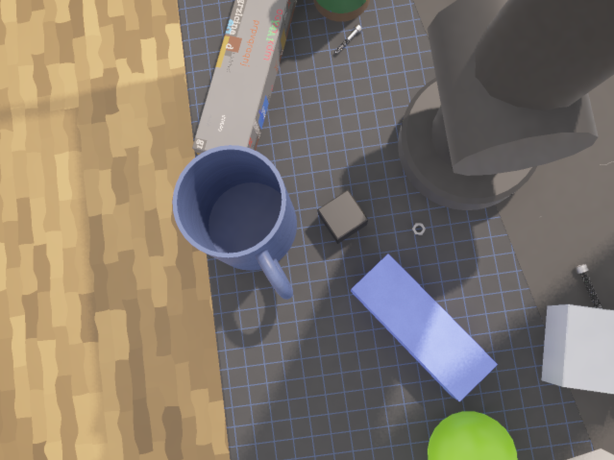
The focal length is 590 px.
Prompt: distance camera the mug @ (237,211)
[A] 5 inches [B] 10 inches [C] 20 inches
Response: C

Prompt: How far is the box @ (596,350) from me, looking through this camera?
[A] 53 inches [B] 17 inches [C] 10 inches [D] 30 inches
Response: B

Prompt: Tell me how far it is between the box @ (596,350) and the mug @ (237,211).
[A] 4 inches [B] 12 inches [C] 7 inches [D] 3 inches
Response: B

